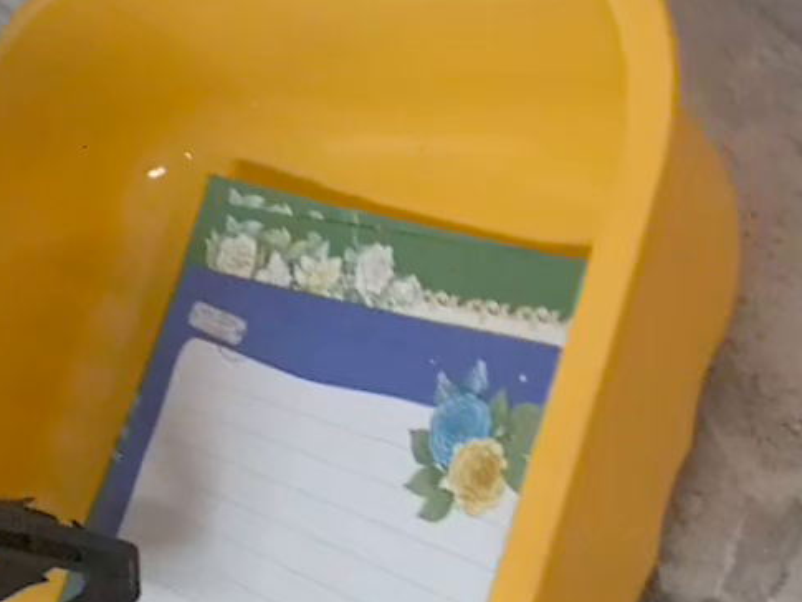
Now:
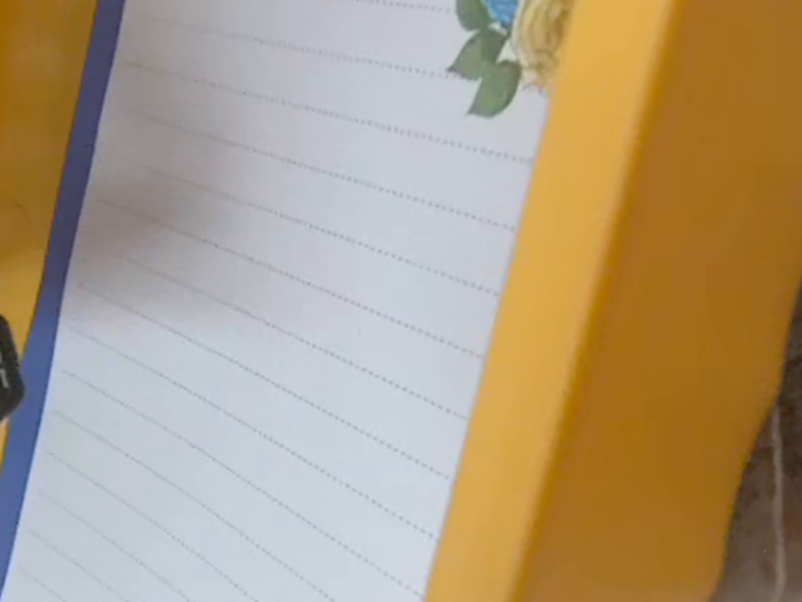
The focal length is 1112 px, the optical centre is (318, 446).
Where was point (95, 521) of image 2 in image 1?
out of view
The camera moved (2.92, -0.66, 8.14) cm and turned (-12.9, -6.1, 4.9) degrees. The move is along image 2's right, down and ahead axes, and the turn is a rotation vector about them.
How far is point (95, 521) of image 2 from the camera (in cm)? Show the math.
Same point in image 1: out of view, so can't triangulate
Depth by eye ≈ 25.5 cm
